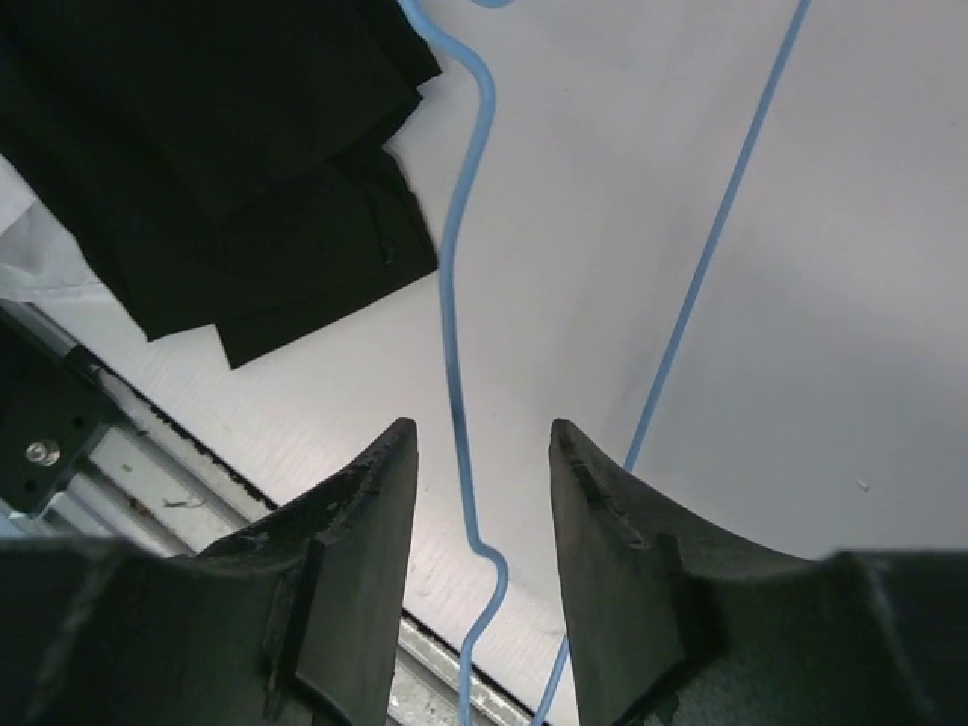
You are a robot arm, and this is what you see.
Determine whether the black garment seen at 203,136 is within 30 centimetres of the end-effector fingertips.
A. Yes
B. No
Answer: A. Yes
